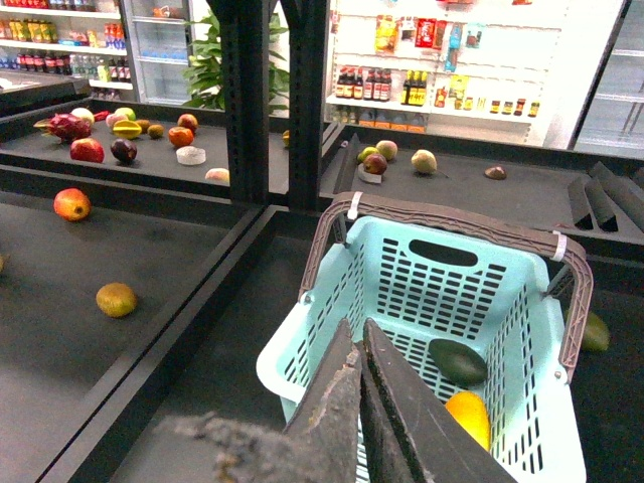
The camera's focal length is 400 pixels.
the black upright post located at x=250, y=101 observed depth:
86.4 centimetres.
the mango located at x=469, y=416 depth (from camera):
49.1 centimetres.
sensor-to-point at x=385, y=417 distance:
7.4 centimetres.
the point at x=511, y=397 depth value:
46.7 centimetres.
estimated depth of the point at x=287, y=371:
42.5 centimetres.
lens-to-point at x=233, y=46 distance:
79.4 centimetres.
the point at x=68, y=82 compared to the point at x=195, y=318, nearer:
The point at x=195, y=318.
